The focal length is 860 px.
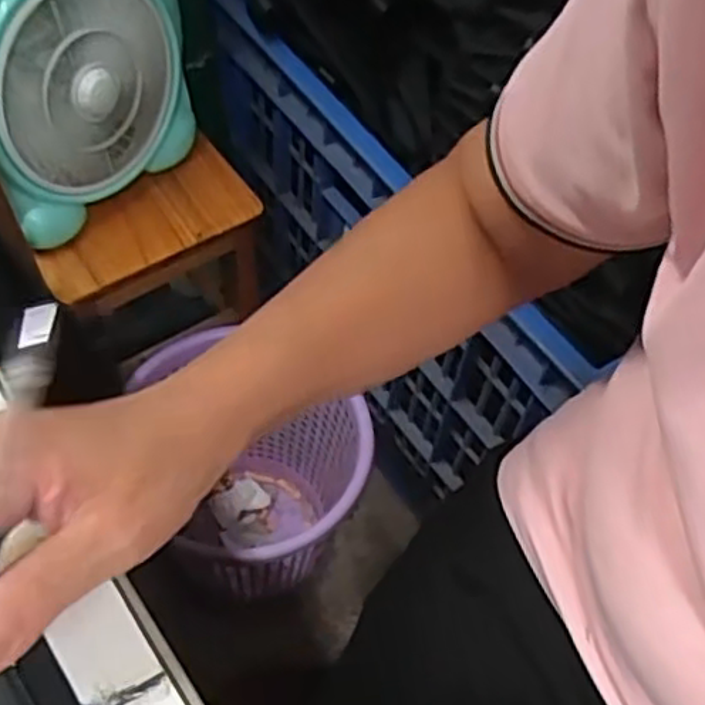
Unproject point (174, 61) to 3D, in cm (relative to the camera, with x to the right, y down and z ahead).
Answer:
(-16.9, -26.6, 82.1)

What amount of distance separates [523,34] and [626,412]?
0.452 metres

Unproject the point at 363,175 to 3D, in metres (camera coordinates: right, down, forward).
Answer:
(0.006, -0.170, 0.877)

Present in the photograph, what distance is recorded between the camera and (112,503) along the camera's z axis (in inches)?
10.41

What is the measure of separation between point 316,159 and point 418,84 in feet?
0.437

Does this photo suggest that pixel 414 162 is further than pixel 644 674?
Yes

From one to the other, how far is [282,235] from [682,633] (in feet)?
2.747

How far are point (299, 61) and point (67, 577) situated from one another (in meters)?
0.708

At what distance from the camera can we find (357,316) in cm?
37.1

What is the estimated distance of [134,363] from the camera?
92.7cm

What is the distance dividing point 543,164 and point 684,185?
78mm

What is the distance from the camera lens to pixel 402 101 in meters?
0.882

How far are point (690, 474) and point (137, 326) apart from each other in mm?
993

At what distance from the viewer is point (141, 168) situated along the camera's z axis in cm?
85.2

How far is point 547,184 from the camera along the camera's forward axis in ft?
1.123

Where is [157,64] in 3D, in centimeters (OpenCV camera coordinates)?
(-17.9, -25.5, 79.5)

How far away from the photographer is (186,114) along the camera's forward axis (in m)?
0.867

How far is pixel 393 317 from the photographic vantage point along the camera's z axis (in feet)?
1.266

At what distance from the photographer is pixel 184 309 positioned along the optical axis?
121.9 centimetres

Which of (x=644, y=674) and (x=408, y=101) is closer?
(x=644, y=674)
